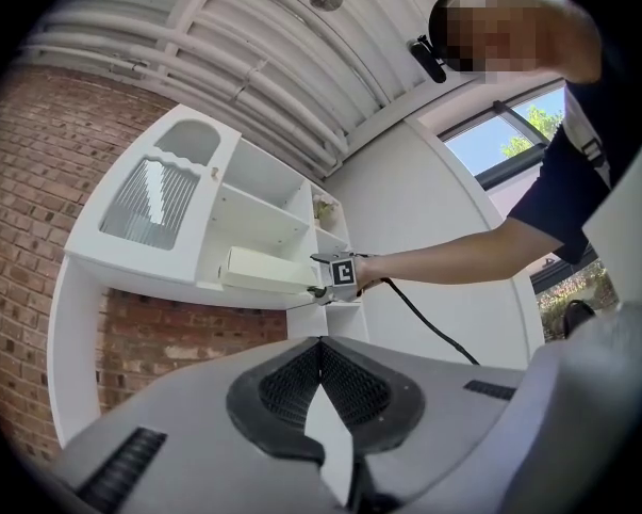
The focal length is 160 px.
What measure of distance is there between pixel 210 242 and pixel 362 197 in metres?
1.23

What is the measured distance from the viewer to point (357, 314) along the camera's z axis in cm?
77.2

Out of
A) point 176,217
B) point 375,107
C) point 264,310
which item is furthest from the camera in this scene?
point 375,107

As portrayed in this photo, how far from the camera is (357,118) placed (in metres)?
1.36

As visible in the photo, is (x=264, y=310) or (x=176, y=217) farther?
(x=264, y=310)

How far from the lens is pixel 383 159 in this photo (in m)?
1.28

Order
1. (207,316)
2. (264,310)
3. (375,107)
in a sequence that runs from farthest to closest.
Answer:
(375,107) > (264,310) > (207,316)

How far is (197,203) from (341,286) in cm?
41.8

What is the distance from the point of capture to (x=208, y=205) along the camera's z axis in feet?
1.22

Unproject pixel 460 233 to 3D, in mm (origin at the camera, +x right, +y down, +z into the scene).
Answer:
(835, -138, 781)

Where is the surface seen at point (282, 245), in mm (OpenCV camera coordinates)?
(-200, -58, 823)

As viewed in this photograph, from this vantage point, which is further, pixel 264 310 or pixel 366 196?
pixel 366 196

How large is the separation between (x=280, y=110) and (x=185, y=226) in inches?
53.22

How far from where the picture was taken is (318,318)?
57.9 cm

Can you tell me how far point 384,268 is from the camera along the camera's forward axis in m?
0.32

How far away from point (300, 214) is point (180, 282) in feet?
2.01

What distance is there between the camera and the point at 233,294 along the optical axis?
15.48 inches

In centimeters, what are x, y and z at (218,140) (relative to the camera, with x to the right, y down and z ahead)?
(-40.0, -45.4, 47.9)

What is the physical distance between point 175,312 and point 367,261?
669mm

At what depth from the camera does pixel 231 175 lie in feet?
2.39

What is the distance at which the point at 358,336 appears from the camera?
2.414ft

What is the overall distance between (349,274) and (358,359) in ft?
0.76

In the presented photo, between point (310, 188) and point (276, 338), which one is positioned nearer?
point (276, 338)
